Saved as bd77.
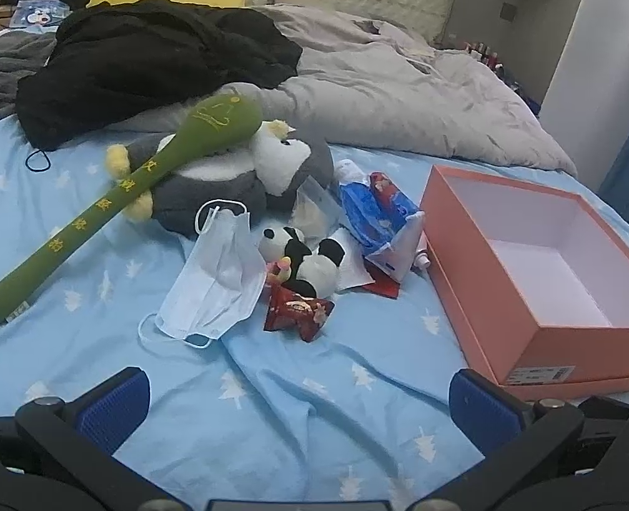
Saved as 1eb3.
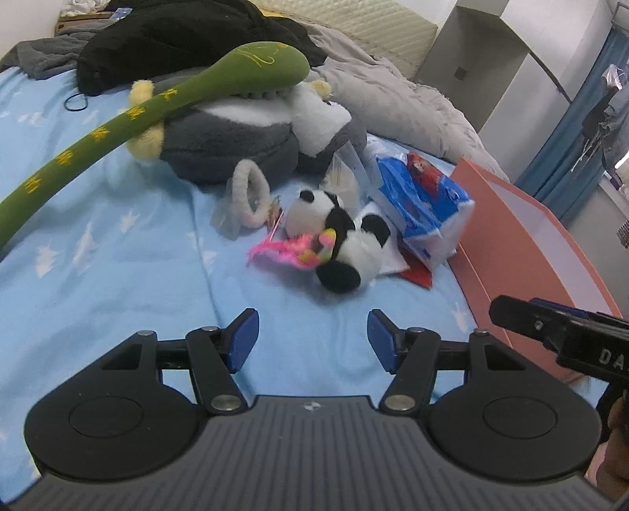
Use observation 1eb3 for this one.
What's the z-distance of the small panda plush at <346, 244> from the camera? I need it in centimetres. 26.0
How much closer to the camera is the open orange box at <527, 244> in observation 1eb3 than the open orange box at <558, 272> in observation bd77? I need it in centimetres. 45.7
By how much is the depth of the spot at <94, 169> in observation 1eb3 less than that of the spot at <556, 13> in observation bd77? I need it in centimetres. 152.8
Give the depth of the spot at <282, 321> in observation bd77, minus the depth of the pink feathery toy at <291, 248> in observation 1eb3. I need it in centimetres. 25.5
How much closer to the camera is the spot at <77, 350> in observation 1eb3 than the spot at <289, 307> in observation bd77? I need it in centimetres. 35.5
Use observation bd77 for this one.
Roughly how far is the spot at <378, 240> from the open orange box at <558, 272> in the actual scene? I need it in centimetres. 36.9
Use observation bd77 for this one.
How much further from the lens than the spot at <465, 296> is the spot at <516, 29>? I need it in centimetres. 151.5
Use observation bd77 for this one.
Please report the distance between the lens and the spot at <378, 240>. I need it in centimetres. 57.9
